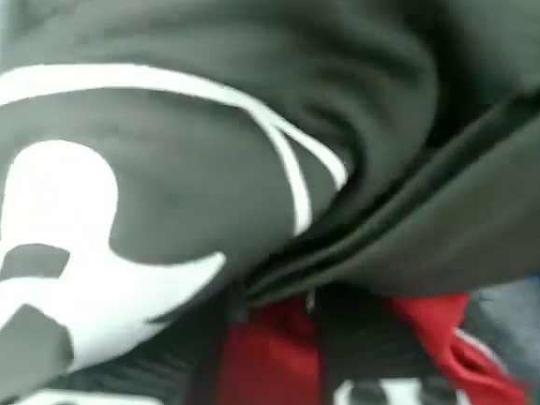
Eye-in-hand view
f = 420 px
The distance from the camera to the point at (x=326, y=336) comes out to 0.095 metres.
The point at (x=122, y=388) is at a depth of 0.078 metres.
The vector from the point at (x=205, y=316) to the point at (x=326, y=336) has a length of 0.030 metres.
In the depth comparison of the point at (x=479, y=315) and the point at (x=398, y=341), the closer one is the point at (x=398, y=341).
From the lens, the point at (x=326, y=332) is about 0.097 metres away.
The scene depth at the point at (x=280, y=314) is 0.112 metres.
